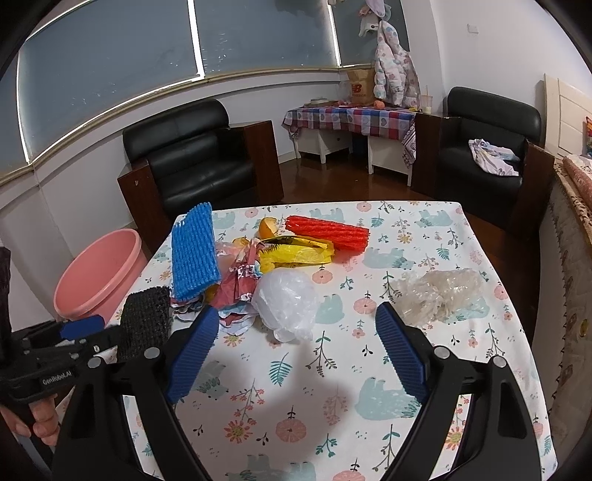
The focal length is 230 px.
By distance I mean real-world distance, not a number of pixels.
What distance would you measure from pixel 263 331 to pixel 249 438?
10.5 centimetres

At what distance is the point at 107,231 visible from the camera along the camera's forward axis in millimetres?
1379

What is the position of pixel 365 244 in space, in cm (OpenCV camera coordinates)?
(7.0, -0.1, 22.9)

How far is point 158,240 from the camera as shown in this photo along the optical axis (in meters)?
1.046

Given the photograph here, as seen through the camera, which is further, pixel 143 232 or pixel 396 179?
pixel 396 179

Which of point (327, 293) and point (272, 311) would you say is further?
point (327, 293)

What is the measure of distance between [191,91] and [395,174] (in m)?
1.724

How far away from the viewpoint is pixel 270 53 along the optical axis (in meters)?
1.522

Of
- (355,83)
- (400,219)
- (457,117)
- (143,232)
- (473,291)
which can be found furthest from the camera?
(355,83)

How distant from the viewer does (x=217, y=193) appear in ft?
3.716

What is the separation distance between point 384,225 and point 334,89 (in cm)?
251.2

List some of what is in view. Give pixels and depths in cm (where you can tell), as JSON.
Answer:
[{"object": "white plastic bag", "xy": [285, 300], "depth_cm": 17.7}, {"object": "floral animal-print cloth", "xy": [333, 389], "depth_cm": 15.2}, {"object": "checked-cloth side table", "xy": [348, 115], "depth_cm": 148.3}, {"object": "blue net", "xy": [194, 252]}]

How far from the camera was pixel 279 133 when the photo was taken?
2017 millimetres

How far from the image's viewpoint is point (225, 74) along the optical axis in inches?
54.75

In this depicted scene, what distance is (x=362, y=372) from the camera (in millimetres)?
159

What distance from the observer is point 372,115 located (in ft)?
4.371

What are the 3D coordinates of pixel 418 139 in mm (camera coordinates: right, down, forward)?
(735, -635, 1133)

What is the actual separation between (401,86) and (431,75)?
1.043 feet
